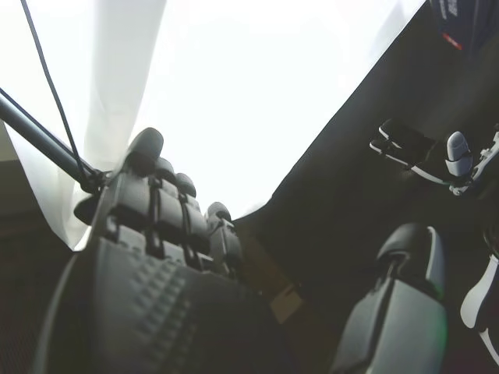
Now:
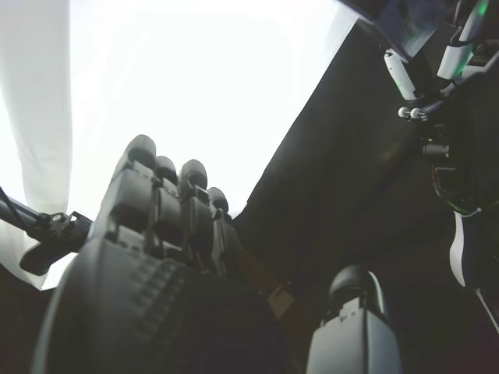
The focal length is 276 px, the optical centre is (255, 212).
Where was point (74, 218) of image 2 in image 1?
hidden
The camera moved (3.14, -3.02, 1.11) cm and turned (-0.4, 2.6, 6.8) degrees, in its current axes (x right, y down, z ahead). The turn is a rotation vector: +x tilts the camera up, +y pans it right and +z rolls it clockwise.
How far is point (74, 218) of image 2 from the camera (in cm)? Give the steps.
In image 1: hidden, so can't triangulate
Estimated depth ~ 25.6 cm
